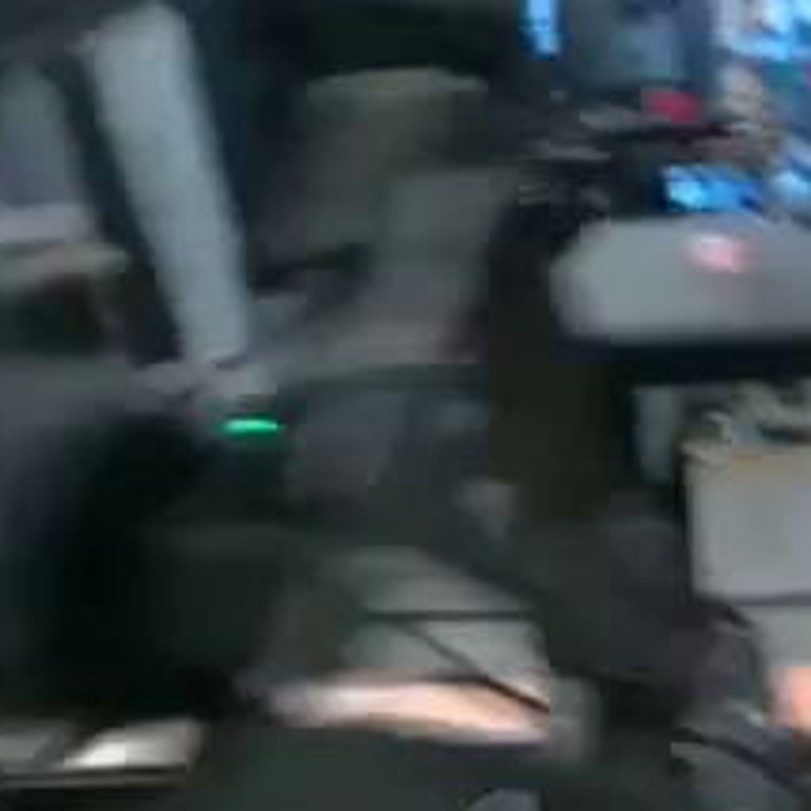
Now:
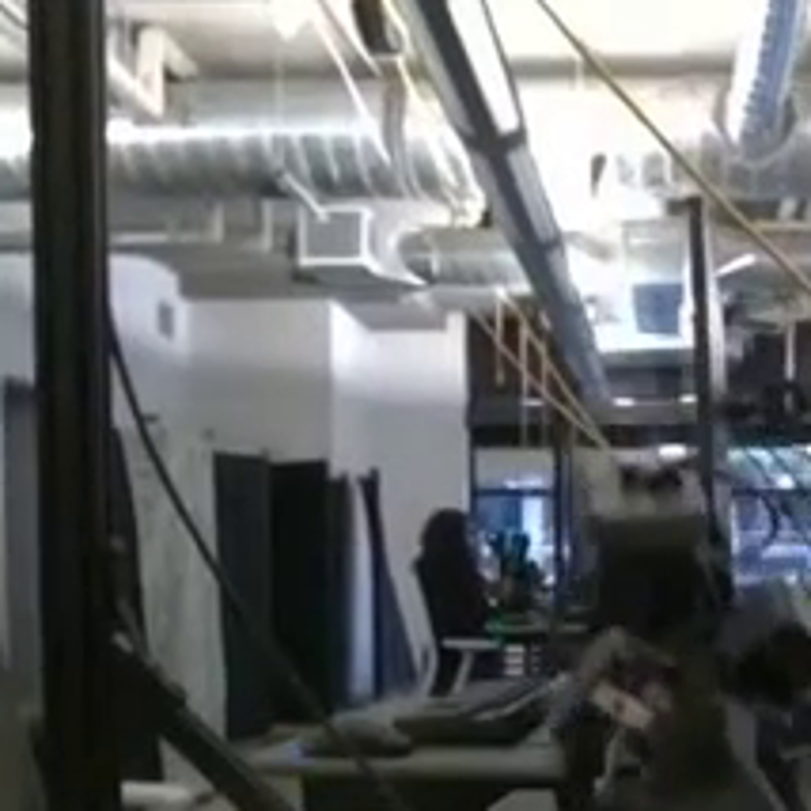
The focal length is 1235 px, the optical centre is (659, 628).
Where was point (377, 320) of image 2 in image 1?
out of view
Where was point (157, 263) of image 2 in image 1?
out of view
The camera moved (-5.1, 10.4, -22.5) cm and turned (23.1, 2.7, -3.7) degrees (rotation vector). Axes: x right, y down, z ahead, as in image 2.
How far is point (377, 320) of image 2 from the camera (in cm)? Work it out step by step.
In image 1: out of view, so can't triangulate
Depth ~ 549.5 cm
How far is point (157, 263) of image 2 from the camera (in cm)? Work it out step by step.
In image 1: out of view, so can't triangulate
Depth ~ 536.5 cm
